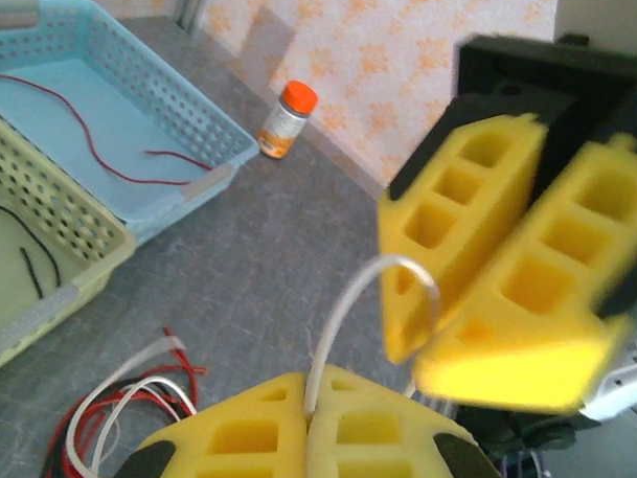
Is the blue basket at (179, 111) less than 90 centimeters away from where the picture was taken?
Yes
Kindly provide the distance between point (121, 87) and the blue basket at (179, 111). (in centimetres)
I get 9.4 centimeters.
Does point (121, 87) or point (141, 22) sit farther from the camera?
It would be point (141, 22).
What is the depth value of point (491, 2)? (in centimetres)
Roughly 56.6 centimeters from the viewpoint.
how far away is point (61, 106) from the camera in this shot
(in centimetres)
Close to 47.4 centimeters.
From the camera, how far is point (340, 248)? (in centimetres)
It's 58.7 centimeters away.
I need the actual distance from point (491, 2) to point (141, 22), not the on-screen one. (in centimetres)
About 54.7 centimeters apart.
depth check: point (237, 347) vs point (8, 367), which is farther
That's point (237, 347).
